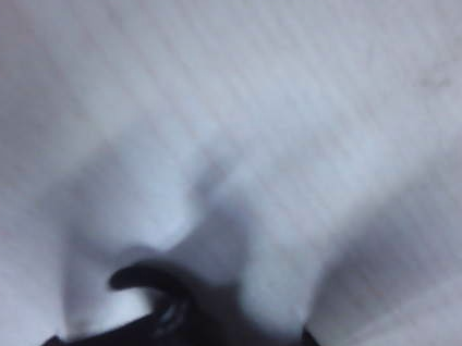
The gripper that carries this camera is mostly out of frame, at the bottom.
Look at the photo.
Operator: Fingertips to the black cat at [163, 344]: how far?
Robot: 0.5 centimetres
